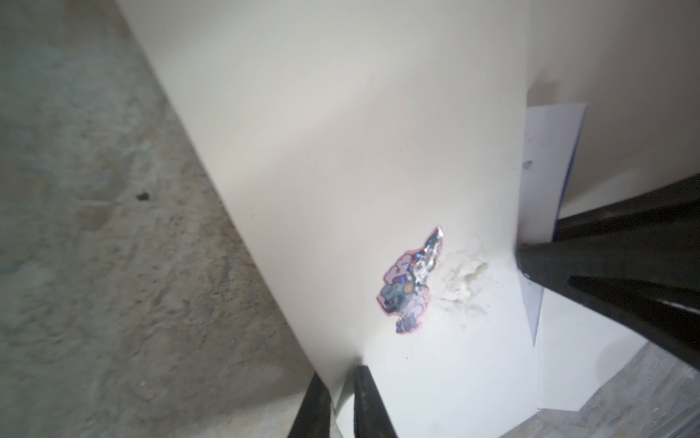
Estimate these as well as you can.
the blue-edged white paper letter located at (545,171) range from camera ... 0.09 meters.
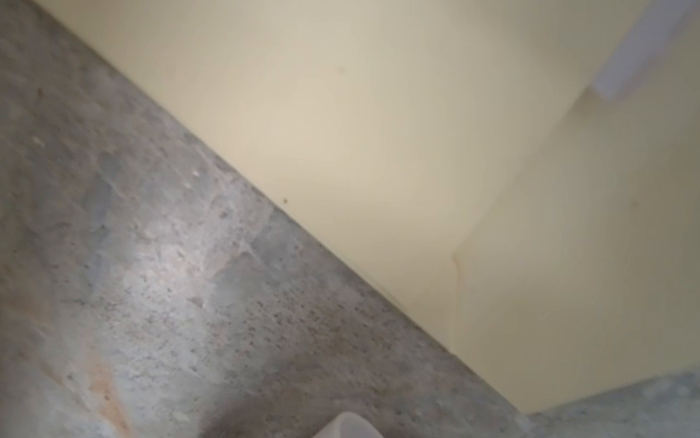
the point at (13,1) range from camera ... 0.06 meters.
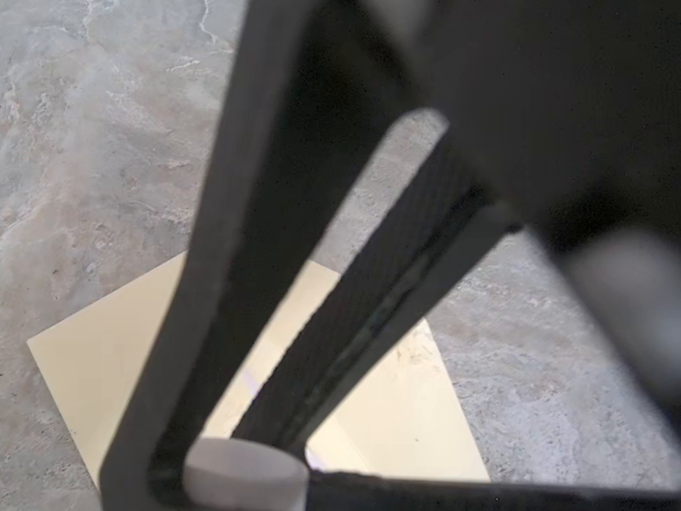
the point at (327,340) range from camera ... 0.08 meters.
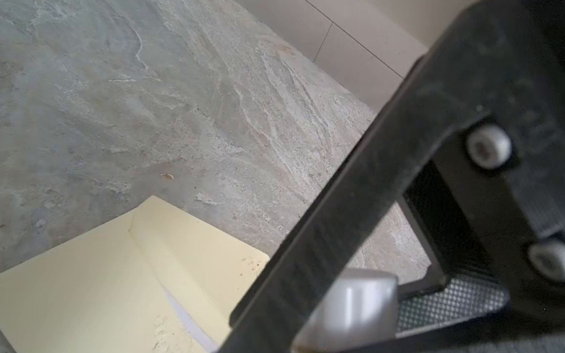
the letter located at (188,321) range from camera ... 0.28 meters.
